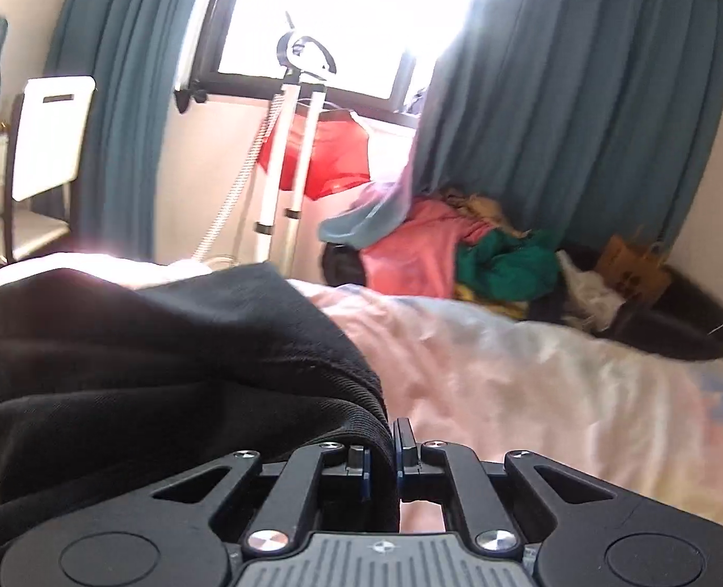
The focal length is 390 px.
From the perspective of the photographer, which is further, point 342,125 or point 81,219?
point 81,219

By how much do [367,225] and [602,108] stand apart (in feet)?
3.71

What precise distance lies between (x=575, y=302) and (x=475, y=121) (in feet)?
2.45

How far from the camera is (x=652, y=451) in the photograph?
39.5cm

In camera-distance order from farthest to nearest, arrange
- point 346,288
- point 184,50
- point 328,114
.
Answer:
point 184,50 > point 328,114 > point 346,288

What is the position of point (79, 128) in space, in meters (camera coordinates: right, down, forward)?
(-0.955, -0.586, 0.985)

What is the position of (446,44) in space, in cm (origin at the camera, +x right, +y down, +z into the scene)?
(27.2, -86.9, 113.1)

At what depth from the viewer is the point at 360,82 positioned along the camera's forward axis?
1.52 m

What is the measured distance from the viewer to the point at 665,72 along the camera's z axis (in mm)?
1173

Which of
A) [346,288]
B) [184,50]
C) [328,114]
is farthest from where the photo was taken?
[184,50]

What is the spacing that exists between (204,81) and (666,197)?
217.6 cm

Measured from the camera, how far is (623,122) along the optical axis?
4.356 feet

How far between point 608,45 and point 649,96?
0.32 meters

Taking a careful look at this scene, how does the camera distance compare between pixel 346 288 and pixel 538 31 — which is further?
pixel 538 31

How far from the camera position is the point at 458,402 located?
38.4cm

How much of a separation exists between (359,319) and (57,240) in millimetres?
1321

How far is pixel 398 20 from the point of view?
1.39m

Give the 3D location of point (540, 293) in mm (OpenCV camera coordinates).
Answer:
(522, -8, 1067)

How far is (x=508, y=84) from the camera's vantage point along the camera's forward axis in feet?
4.28

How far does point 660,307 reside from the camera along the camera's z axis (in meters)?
1.34

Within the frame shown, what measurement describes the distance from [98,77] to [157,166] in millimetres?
540

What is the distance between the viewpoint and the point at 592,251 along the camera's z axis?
1565mm
